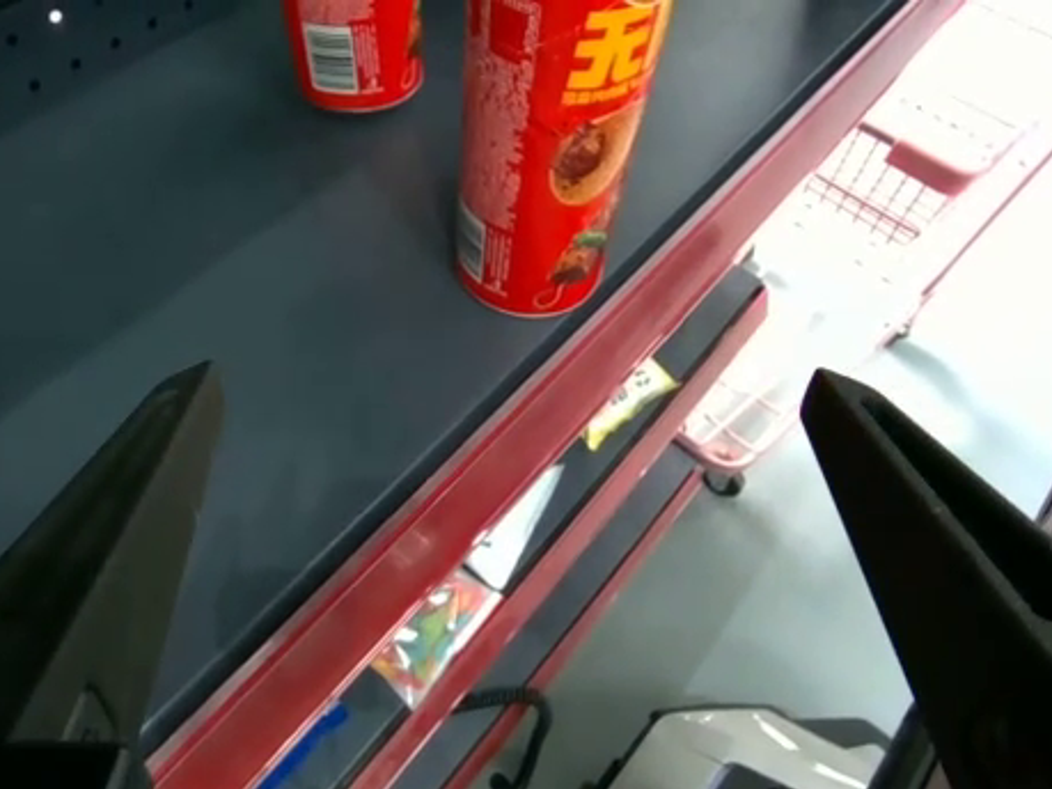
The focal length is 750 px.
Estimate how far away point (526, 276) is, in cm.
31.6
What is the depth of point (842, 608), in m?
1.275
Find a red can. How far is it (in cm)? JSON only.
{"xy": [354, 35], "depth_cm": 35.5}
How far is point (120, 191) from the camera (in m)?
0.372
